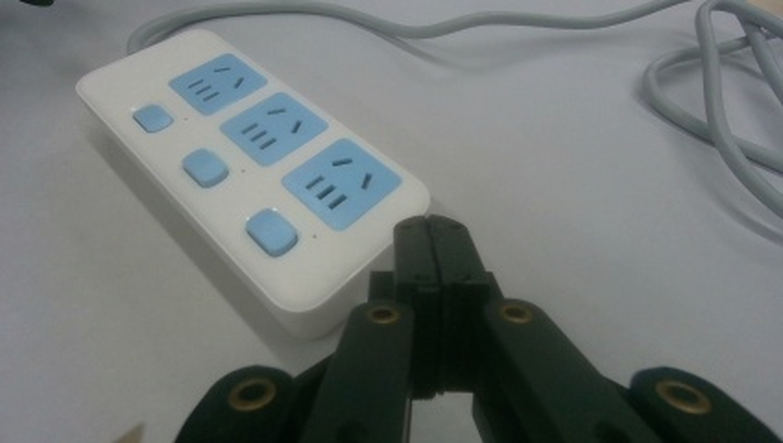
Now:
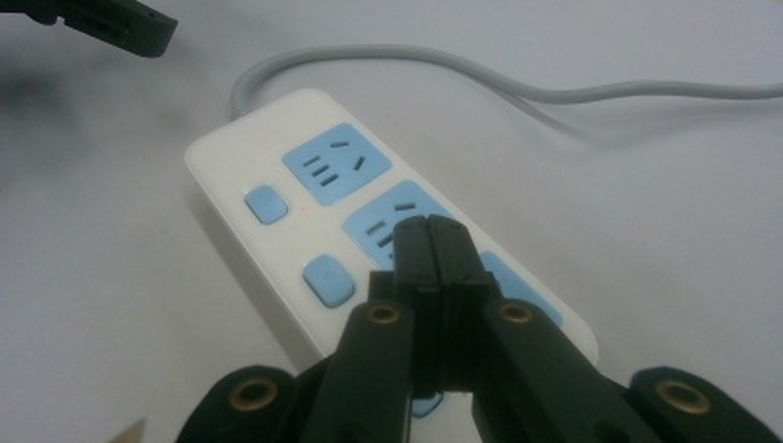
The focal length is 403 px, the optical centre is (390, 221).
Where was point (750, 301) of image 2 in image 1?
[575, 176]
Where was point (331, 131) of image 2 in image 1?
[215, 60]
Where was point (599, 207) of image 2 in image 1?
[460, 117]
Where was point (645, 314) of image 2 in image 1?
[492, 192]
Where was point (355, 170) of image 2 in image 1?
[234, 88]
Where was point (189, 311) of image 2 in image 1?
[90, 222]
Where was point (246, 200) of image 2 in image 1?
[134, 116]
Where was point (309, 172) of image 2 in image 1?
[193, 92]
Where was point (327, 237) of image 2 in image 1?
[208, 138]
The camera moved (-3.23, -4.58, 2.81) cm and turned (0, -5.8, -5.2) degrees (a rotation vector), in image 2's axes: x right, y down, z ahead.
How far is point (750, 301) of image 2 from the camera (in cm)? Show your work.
Match in image 1: (575, 176)
Lens distortion: small
Corrected for the turn = (575, 176) rotated by (0, 5.8, 5.2) degrees = (631, 193)
Parallax in x = 631 - 750 = -119 px
Pixels from centre = 631 - 390 = 241 px
Depth = (focal length * move right - pixels from centre * move ahead) / parallax = (403 * (-3.23) - 241 * 2.81) / (-119) = (-1301.69 - 677.21) / (-119) = -1978.9 / (-119) = 16.6 cm
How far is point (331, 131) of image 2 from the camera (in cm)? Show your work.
Match in image 1: (215, 60)
Lens distortion: small
Corrected for the turn = (215, 60) rotated by (0, 5.8, 5.2) degrees = (276, 53)
Parallax in y = 53 - 131 = -78 px
Pixels from centre = 53 - 221 = -168 px
Depth = (focal length * move down - pixels from centre * move ahead) / parallax = (403 * (-4.58) - (-168) * 2.81) / (-78) = (-1845.74 - (-472.08)) / (-78) = -1373.66 / (-78) = 17.6 cm
